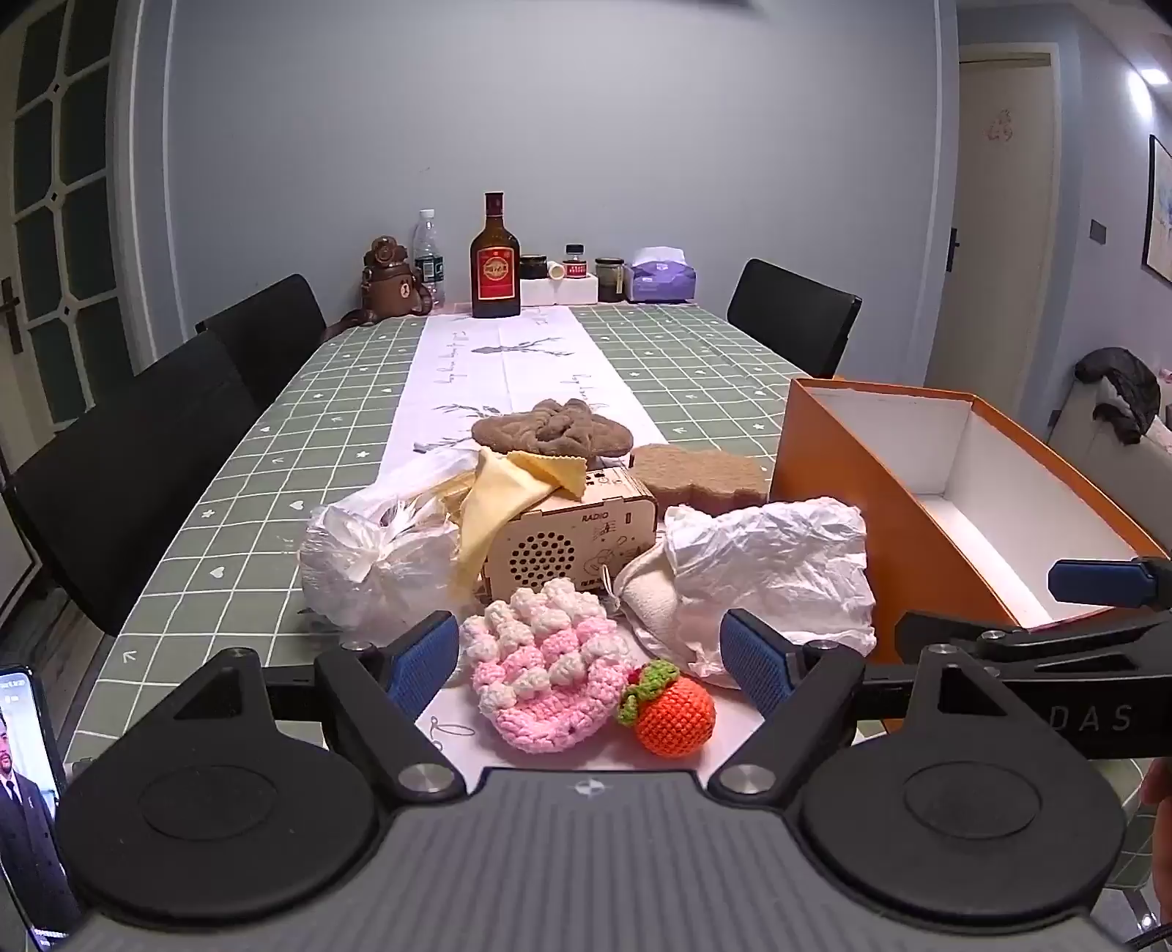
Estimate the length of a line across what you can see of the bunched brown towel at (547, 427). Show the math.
Physical size ≈ 14.0 cm
Endpoints: (483, 416), (634, 442)
Size in pixels = √((634 − 483)² + (442 − 416)²) = 153 px
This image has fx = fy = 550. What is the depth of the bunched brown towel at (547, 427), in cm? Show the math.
Depth = focal length × physical size ÷ size in pixels = 550 × 14.0 ÷ 153 = 50.3 cm
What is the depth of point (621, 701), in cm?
26.1
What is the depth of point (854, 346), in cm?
145.2
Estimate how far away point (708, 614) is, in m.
0.300
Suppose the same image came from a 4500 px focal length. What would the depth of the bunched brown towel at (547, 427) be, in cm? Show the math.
Depth = focal length × physical size ÷ size in pixels = 4500 × 14.0 ÷ 153 = 411.8 cm
